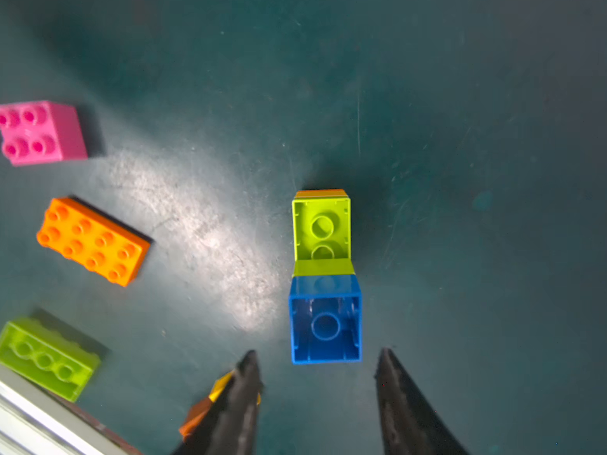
How far should the hand move laterally to line up with the blue brick seen at (x=324, y=319)? Answer in inches. Use a full sentence.
=> For the fingers to line up with the blue brick seen at (x=324, y=319), the hand should shift 0.2 inches to the right.
how far in front of the tool tip is the blue brick seen at (x=324, y=319), along the approach
Answer in inches. Use a full sentence.
=> Only counting the approach direction, the blue brick seen at (x=324, y=319) is forward of the fingertip plane by 1.2 inches.
